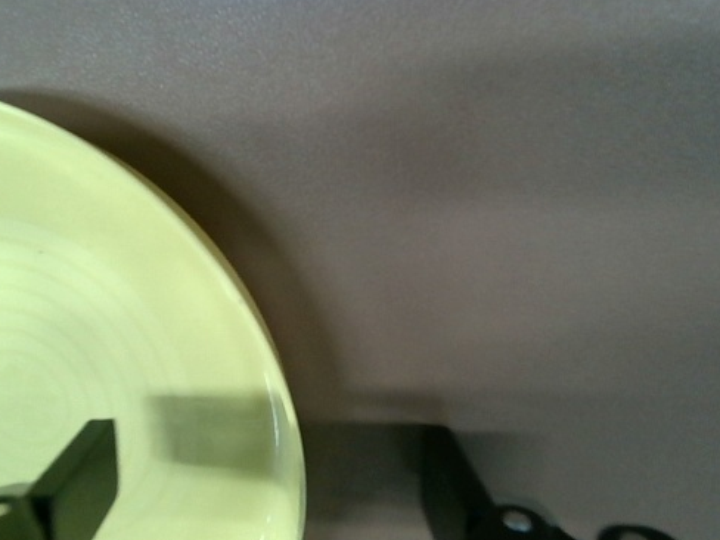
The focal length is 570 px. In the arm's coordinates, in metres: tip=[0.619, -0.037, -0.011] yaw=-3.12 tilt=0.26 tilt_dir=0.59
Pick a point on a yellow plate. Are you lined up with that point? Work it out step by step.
Yellow plate: at (28, 294)
Spot straight below the gripper: (274, 441)
Gap right in the picture ≈ -0.064 m
Gap up in the picture ≈ 0.045 m
Picture right, in the arm's axes = (cos(yaw), sin(yaw)) = (cos(-3.12), sin(-3.12)) = (-1.000, -0.022)
Picture up, in the arm's axes = (-sin(yaw), cos(yaw)) = (0.022, -1.000)
Move = gap right · picture right + gap up · picture up = -0.064 · (-1.000, -0.022) + 0.045 · (0.022, -1.000) = (0.065, -0.044) m
Target = tip + move = (0.619, -0.037) + (0.065, -0.044) = (0.684, -0.081) m
Length of the move = √(0.065² + (-0.044)²) = 0.078 m
Lined up (within 0.02 m)? 0.078 ≥ 0.02, so no
